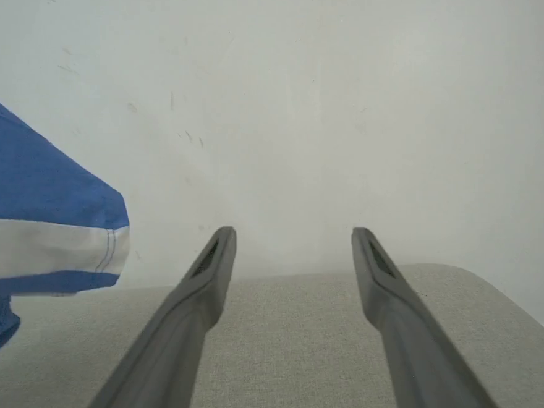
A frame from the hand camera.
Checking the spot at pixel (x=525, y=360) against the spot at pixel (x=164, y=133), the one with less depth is the spot at pixel (x=525, y=360).
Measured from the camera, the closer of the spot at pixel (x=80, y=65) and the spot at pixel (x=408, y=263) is the spot at pixel (x=80, y=65).
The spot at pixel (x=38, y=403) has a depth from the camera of 275 mm.
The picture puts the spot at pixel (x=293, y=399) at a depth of 257 mm.
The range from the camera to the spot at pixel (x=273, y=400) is 259 mm.
